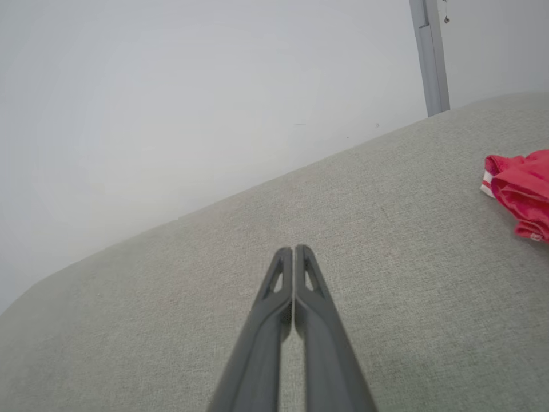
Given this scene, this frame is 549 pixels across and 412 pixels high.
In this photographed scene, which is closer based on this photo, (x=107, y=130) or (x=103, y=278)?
(x=103, y=278)

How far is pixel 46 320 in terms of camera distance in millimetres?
438

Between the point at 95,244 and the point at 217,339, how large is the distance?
0.639m

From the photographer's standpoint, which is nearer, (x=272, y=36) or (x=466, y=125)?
(x=466, y=125)

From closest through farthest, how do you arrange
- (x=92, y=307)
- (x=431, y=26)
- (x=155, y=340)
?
(x=155, y=340) → (x=92, y=307) → (x=431, y=26)

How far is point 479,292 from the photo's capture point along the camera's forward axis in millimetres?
178

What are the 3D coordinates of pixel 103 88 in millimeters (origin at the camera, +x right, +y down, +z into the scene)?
(-334, -229, 556)

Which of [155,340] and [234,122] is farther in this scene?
[234,122]

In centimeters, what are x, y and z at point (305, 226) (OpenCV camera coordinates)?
(3.4, 2.2, 30.7)

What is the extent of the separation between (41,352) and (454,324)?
0.471 meters

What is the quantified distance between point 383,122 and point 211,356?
0.551 meters

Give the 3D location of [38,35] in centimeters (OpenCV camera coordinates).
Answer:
(-41.9, -30.3, 49.4)

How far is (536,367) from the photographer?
138 millimetres

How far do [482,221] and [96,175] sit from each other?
714 mm

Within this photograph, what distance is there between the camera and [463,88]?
0.559 m

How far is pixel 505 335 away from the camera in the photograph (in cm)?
15.5

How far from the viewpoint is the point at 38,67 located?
527 mm

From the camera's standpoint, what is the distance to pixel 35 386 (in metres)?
0.315

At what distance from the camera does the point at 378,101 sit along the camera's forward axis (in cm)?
57.2

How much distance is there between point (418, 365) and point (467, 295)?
0.188 ft

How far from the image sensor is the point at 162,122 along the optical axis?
593 mm

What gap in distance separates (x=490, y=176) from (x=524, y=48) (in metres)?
0.508

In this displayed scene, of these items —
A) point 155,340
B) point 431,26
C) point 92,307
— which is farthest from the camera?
point 431,26
